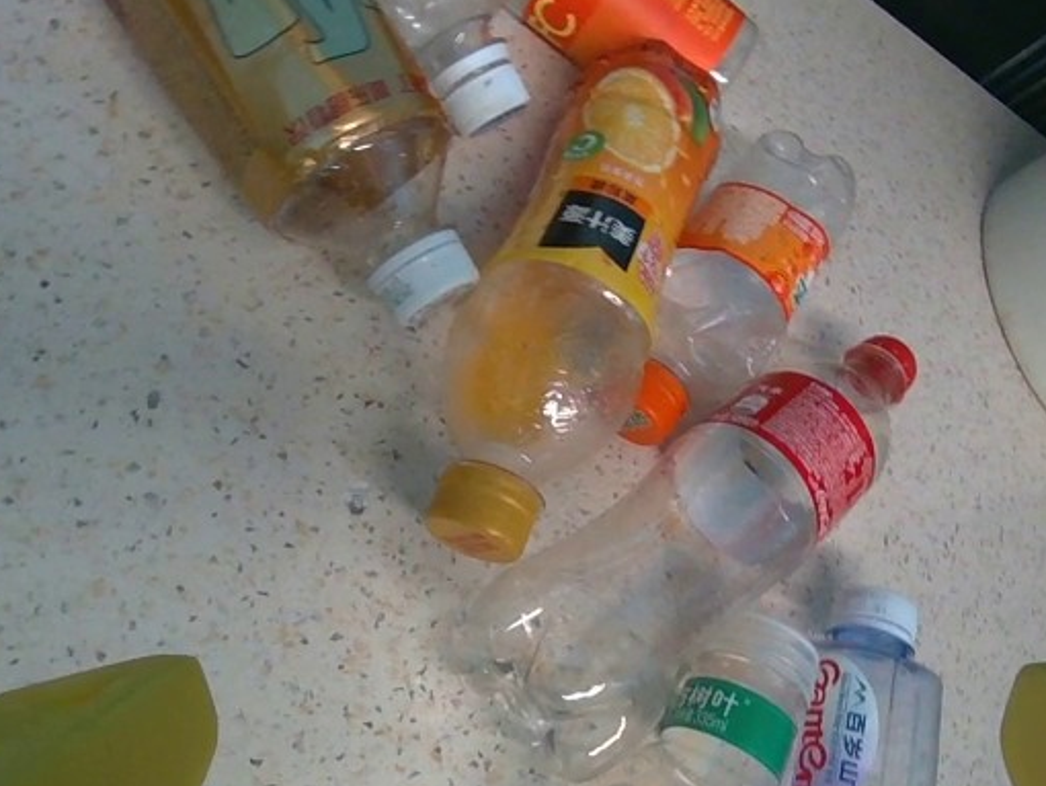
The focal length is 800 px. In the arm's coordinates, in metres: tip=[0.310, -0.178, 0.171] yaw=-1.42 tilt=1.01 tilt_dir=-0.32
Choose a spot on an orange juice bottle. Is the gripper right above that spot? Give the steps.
Orange juice bottle: pixel (550, 337)
Going straight down, the gripper lands at: (266, 713)
Offset right in the image ~ 0.049 m
Offset up in the image ~ 0.103 m
Image right, in the arm's axes = (cos(yaw), sin(yaw)) = (cos(-1.42), sin(-1.42)) = (0.150, -0.989)
Image up, in the arm's axes = (-sin(yaw), cos(yaw)) = (0.989, 0.150)
Move = offset right * image right + offset up * image up = 0.049 * (0.150, -0.989) + 0.103 * (0.989, 0.150) = (0.109, -0.033) m
New position = tip + move = (0.310, -0.178) + (0.109, -0.033) = (0.419, -0.211) m
Length of the move = sqrt(0.109**2 + (-0.033)**2) = 0.114 m
Lined up (within 0.02 m)? 0.114 >= 0.02, so no
